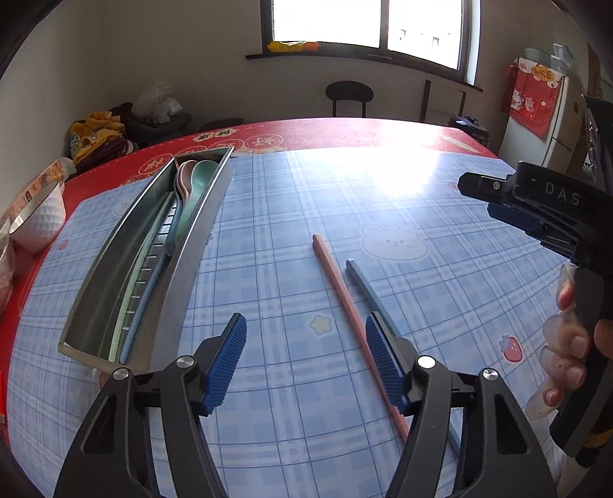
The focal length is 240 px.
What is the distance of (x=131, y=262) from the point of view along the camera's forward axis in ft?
0.625

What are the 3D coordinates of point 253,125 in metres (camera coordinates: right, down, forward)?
(-0.116, -0.291, 0.468)

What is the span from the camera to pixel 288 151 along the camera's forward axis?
0.349 m

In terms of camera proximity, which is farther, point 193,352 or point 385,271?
point 385,271

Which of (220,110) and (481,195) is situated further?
(220,110)

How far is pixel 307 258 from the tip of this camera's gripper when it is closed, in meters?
0.073

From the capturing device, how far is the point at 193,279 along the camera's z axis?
0.586 ft

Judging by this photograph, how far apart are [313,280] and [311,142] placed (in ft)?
0.963

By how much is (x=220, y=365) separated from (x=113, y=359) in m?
0.131

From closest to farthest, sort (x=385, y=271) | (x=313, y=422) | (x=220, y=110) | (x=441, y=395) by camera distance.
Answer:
1. (x=441, y=395)
2. (x=313, y=422)
3. (x=385, y=271)
4. (x=220, y=110)

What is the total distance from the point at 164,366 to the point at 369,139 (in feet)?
1.485

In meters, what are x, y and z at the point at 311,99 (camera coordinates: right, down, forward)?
(0.034, -0.804, 1.031)

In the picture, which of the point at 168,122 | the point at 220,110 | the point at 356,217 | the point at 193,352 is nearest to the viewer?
the point at 193,352

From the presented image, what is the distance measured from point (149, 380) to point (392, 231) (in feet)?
0.729

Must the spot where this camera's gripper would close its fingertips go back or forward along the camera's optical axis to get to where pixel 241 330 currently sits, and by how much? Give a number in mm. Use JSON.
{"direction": "back", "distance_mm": 24}

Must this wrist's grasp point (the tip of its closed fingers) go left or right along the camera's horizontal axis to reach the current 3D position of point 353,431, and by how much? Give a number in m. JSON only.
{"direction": "right", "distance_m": 0.028}

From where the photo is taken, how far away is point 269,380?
129mm

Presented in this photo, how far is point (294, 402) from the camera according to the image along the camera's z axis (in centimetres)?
12.0

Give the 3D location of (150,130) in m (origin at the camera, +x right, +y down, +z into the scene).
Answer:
(-0.620, -0.500, 0.705)

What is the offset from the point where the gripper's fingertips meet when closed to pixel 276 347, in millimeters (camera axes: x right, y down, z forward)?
(-18, 25, 14)

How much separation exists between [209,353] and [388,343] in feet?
0.229

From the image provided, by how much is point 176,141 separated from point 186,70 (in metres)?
0.770

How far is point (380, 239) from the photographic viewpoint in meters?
0.211

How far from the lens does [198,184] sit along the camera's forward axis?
0.244 m

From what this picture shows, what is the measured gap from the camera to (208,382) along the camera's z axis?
0.067m

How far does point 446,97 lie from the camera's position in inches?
42.02

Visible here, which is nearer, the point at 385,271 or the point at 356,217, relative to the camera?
the point at 385,271
